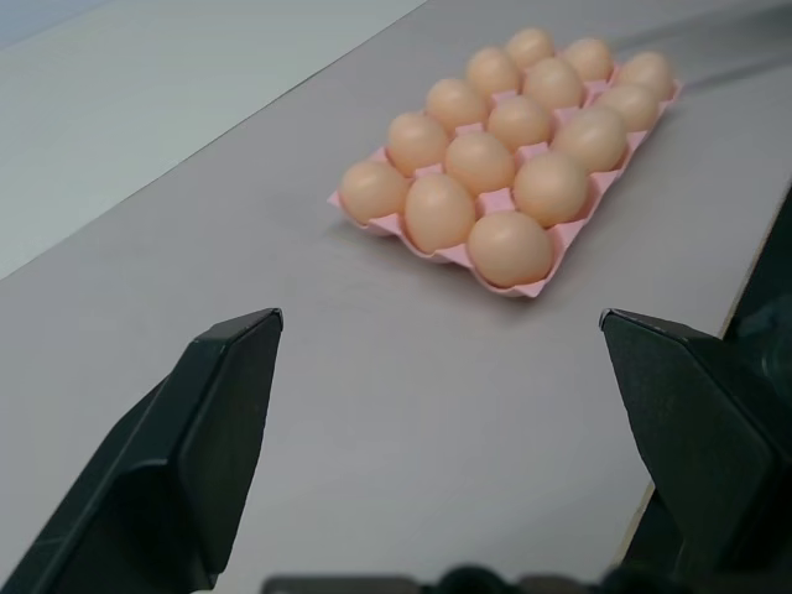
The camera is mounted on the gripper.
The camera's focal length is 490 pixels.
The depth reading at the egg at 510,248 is 235 mm.
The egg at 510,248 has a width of 41 mm.
